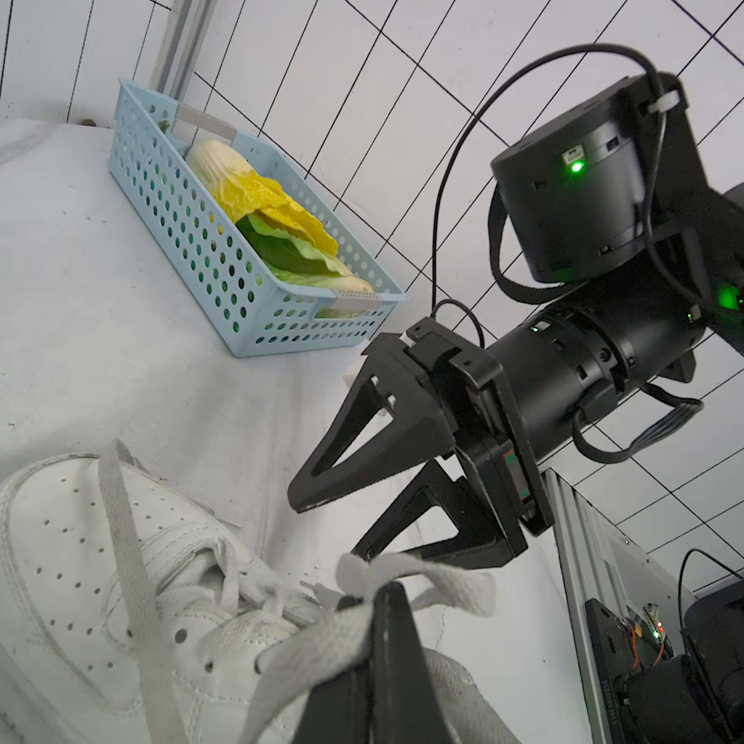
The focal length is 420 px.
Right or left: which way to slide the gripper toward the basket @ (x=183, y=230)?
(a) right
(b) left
(b)
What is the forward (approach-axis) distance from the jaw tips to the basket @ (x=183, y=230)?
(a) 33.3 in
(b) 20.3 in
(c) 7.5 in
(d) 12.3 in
(d)
